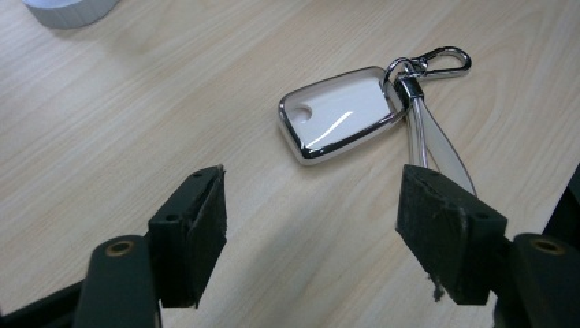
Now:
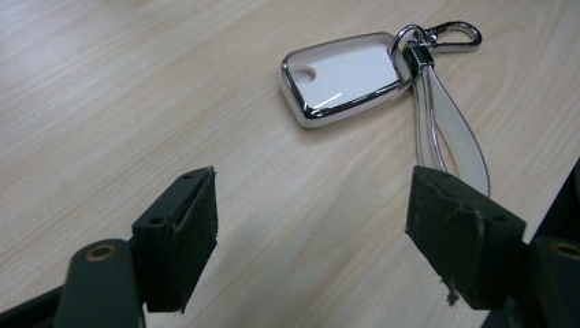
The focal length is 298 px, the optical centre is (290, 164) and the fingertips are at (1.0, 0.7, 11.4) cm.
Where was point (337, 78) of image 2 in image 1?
[332, 114]
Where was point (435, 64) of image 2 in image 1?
[426, 93]
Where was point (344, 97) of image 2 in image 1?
[339, 133]
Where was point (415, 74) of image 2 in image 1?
[406, 105]
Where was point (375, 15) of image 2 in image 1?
[366, 45]
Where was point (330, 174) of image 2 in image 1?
[330, 209]
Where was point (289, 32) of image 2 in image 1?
[285, 68]
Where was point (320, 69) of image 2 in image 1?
[316, 106]
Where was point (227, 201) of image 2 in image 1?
[235, 240]
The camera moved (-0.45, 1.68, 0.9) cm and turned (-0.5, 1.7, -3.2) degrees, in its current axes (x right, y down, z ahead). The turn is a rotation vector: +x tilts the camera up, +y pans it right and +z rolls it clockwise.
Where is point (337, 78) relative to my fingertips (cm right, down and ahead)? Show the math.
Match in image 1: (332, 114)
Lens distortion: small
Without the rotation = (332, 114) rotated by (0.5, -1.7, 3.2) degrees = (326, 114)
Shift in y = 114 - 78 = 36 px
Pixels from centre = 114 - 164 = -50 px
Depth = (focal length * move down - pixels from centre * move ahead) / shift = (298 * 1.68 - (-50) * 0.9) / 36 = (500.64 - (-45)) / 36 = 545.64 / 36 = 15.2 cm
Right of the camera = (x - centre x) * depth / focal length = (337 - 290) * 15.2 / 298 = 2.4 cm
Down from the camera = (y - centre y) * depth / focal length = (78 - 164) * 15.2 / 298 = -4.4 cm
Offset = (right, down, depth) - fingertips = (2.4, -4.4, 15.2) - (1.0, 0.7, 11.4) = (1.4, -5.1, 3.8) cm
If I closed now, would that point be between the fingertips? no
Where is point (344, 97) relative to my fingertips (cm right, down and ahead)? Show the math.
Match in image 1: (339, 133)
Lens distortion: small
Without the rotation = (339, 133) rotated by (0.5, -1.7, 3.2) degrees = (332, 133)
Shift in y = 133 - 97 = 36 px
Pixels from centre = 133 - 164 = -31 px
Depth = (focal length * move down - pixels from centre * move ahead) / shift = (298 * 1.68 - (-31) * 0.9) / 36 = (500.64 - (-27.9)) / 36 = 528.54 / 36 = 14.7 cm
Right of the camera = (x - centre x) * depth / focal length = (344 - 290) * 14.7 / 298 = 2.7 cm
Down from the camera = (y - centre y) * depth / focal length = (97 - 164) * 14.7 / 298 = -3.3 cm
Offset = (right, down, depth) - fingertips = (2.7, -3.3, 14.7) - (1.0, 0.7, 11.4) = (1.7, -4.0, 3.3) cm
If I closed now, would that point be between the fingertips? no
